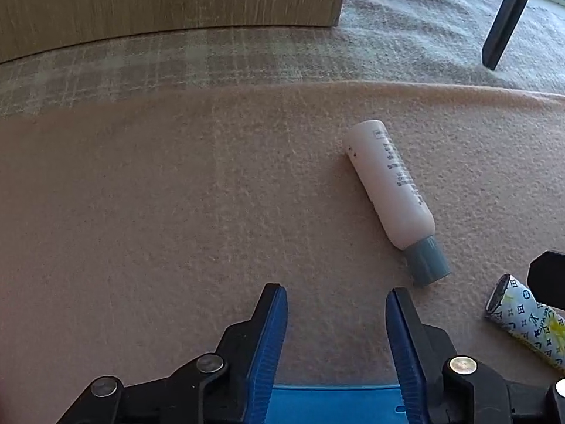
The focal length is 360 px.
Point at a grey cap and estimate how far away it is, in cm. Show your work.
Location: (426, 261)
Opposite edges: (416, 242), (435, 281)
Apparent span = sqrt((435 - 416)^2 + (281 - 242)^2) = 43 px
Actual span ≈ 1.7 cm
Distance = focal length * actual span / apparent span = 360 * 1.7 / 43 = 14.2 cm
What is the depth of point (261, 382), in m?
0.081
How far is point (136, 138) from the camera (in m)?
0.144
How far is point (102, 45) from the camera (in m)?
0.164
